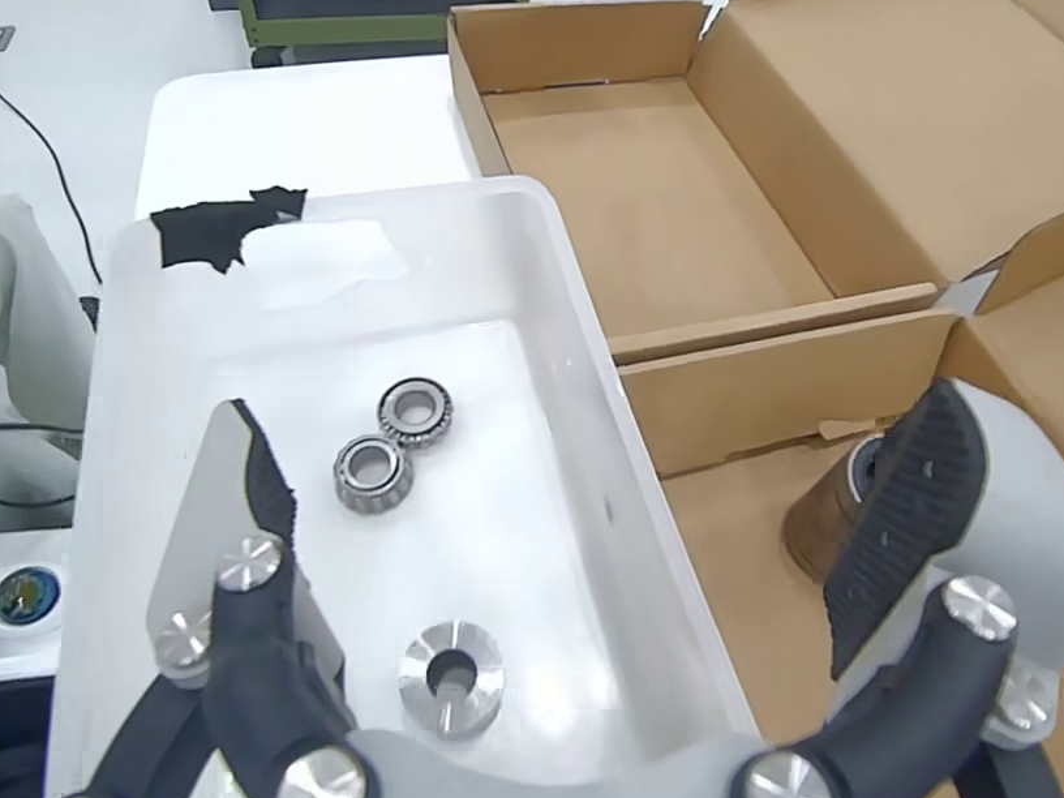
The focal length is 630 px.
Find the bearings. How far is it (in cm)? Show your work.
Location: (372, 470)
Edges: (334, 475), (412, 475)
Size in the image = 412 - 334 = 78 px
Actual size ≈ 3.7 cm
Distance from the camera = focal length * actual size / size in the image = 630 * 3.7 / 78 = 29.9 cm
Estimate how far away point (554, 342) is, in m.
0.313
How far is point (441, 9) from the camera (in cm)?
140.8
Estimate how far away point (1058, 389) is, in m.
0.285
